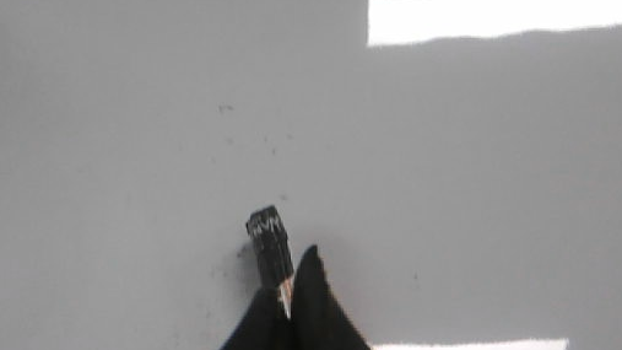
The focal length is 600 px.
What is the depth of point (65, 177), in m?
0.376
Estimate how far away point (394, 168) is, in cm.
36.6
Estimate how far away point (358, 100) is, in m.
0.381
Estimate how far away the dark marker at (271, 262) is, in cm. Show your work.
True size ≈ 1.9 cm
Opposite edges: (259, 266), (290, 258)
Size in pixels = √((290 − 259)² + (266 − 258)²) = 32 px
Distance from the camera = focal length × true size / size in pixels = 600 × 1.9 / 32 = 35.6 cm
